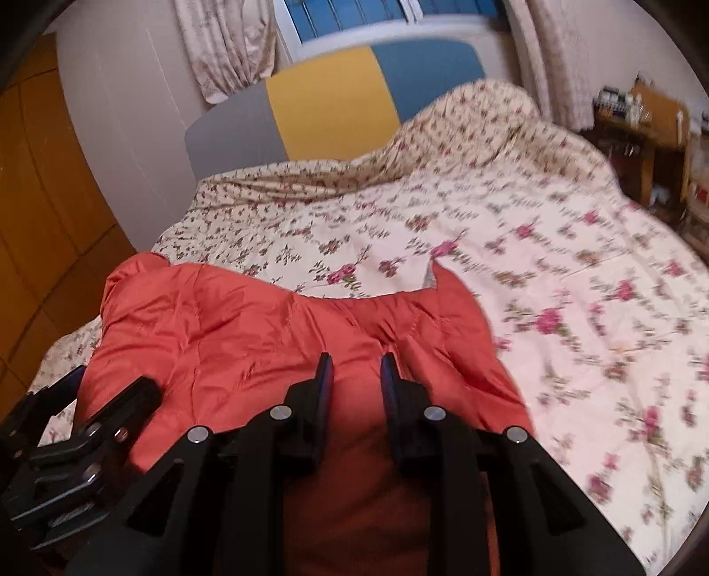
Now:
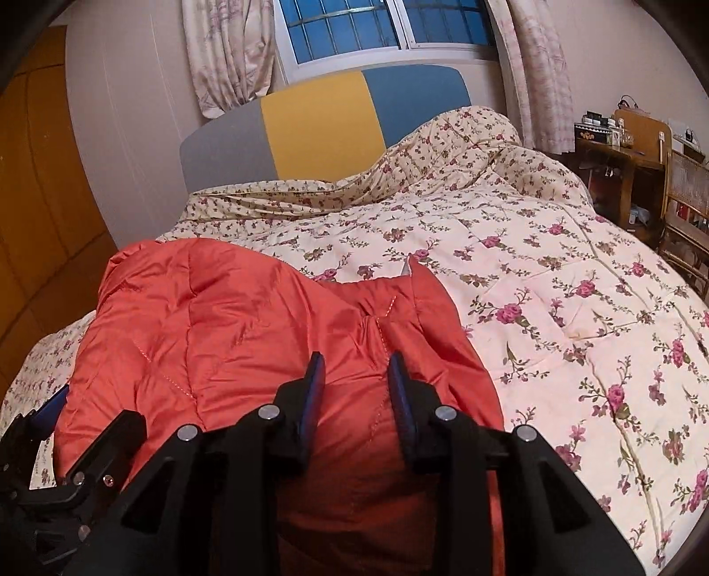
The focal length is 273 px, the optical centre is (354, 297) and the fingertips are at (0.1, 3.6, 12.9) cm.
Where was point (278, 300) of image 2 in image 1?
[289, 337]
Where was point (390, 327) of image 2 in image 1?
[413, 354]
